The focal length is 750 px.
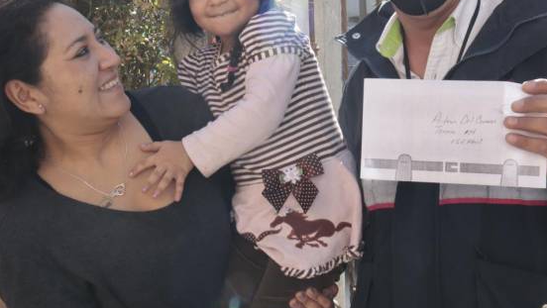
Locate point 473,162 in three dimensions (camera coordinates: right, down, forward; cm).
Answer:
(33, 1, 124)

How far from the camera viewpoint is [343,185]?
1874 millimetres

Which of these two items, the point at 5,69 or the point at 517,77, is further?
the point at 5,69

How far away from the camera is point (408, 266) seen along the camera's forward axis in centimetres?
151

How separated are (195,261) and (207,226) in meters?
0.10

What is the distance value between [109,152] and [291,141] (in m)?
0.46

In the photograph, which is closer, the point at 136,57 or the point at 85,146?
the point at 85,146

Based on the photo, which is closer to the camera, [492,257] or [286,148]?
[492,257]

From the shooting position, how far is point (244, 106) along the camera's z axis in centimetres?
184

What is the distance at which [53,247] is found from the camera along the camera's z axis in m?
1.72

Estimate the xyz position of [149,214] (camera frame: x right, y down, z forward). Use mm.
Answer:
(-296, 143, 1804)

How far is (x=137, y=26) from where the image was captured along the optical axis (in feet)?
12.2

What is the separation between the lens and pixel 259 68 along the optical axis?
1.90 metres

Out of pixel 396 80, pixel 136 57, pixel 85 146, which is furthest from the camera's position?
pixel 136 57

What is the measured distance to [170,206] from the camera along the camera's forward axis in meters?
1.84

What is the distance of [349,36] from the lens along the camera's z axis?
170cm

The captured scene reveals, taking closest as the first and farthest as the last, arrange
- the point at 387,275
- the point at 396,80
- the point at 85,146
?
the point at 396,80 < the point at 387,275 < the point at 85,146

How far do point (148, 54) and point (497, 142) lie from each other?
2.73 m

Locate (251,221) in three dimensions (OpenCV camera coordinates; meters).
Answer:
(-0.06, 0.17, 1.90)

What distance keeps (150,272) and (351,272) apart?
0.68m

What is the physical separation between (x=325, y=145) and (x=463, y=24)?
22.5 inches

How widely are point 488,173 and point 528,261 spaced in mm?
269

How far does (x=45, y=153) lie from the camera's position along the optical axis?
1.89 metres
